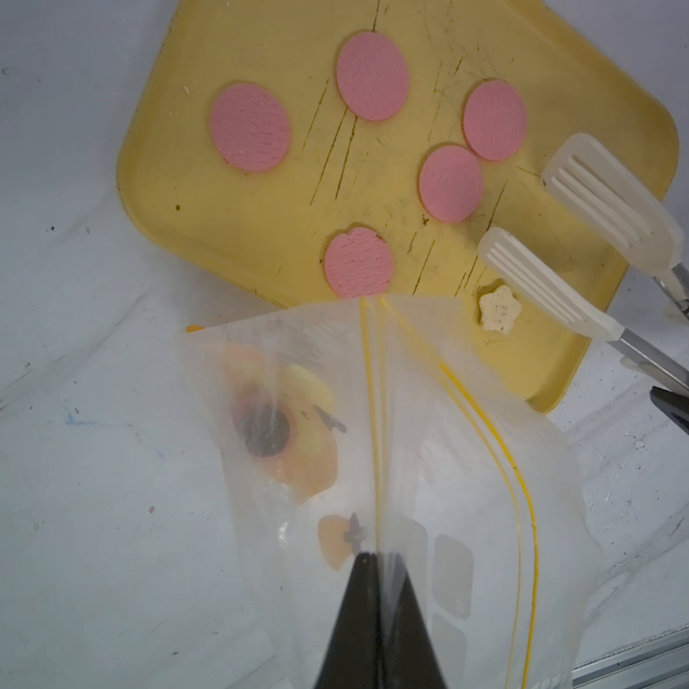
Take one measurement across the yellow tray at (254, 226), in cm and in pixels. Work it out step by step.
Real size ≈ 34.7 cm
Edge pixels: (118, 161), (676, 161)
Apparent size = 676 - 118 = 558 px
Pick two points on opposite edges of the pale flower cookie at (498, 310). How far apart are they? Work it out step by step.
Real size ≈ 3.0 cm
Edge pixels: (489, 292), (509, 331)
Apparent size = sqrt((509 - 489)^2 + (331 - 292)^2) = 44 px
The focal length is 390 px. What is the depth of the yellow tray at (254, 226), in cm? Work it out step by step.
Distance from the camera = focal length * real size / apparent size = 390 * 34.7 / 558 = 24.3 cm
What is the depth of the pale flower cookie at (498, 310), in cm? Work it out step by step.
Distance from the camera = focal length * real size / apparent size = 390 * 3.0 / 44 = 26.6 cm
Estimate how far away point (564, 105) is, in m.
0.251
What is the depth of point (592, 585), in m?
0.335
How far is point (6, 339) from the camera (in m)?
0.212
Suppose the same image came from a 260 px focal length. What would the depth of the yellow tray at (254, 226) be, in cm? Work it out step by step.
Distance from the camera = focal length * real size / apparent size = 260 * 34.7 / 558 = 16.2 cm
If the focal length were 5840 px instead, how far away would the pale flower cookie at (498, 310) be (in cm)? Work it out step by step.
Distance from the camera = focal length * real size / apparent size = 5840 * 3.0 / 44 = 398.2 cm
